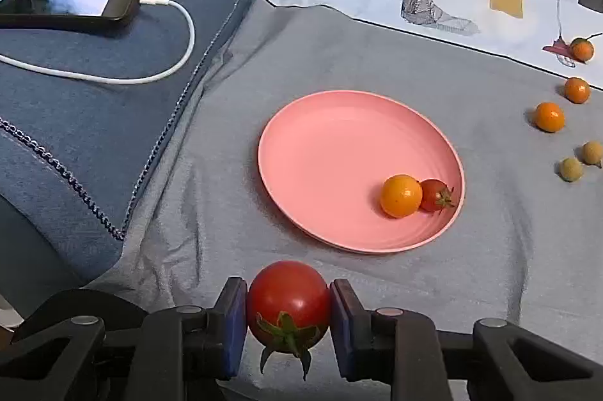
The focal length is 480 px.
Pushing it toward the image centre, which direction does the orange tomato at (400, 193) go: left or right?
left
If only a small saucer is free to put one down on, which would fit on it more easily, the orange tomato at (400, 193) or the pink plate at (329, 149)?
the orange tomato
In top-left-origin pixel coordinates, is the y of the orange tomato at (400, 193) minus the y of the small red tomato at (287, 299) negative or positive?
negative
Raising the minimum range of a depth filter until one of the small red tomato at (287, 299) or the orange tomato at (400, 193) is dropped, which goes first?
the small red tomato
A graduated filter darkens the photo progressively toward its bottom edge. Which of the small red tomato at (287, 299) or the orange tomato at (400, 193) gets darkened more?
the small red tomato
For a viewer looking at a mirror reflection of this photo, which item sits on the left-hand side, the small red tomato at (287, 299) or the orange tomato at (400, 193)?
the orange tomato
